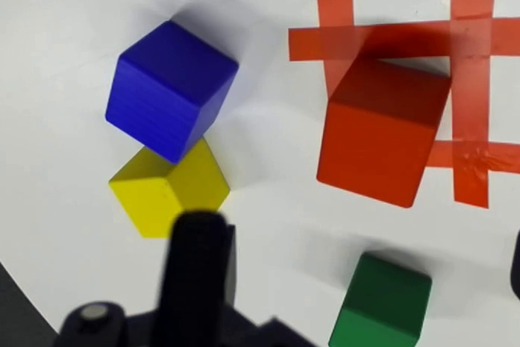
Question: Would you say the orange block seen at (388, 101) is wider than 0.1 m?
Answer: no

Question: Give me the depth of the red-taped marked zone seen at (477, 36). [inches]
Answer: 9.4

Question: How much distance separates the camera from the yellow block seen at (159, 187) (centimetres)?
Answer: 31.4

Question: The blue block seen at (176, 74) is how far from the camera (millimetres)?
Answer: 270

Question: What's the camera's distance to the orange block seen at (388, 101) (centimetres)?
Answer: 23.0

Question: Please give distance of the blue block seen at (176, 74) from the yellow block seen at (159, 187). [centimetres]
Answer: 7.7

